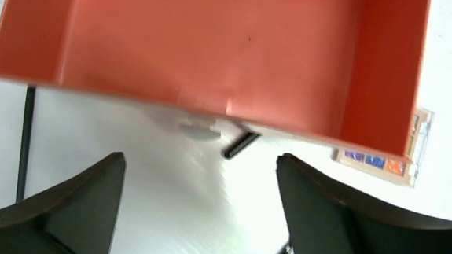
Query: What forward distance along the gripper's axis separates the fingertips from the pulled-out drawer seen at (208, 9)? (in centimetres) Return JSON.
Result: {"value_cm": 9.2}
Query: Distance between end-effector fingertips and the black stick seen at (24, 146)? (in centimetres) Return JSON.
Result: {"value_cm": 16.9}
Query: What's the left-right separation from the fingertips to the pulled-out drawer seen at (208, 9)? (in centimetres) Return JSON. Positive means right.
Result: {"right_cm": 0.5}
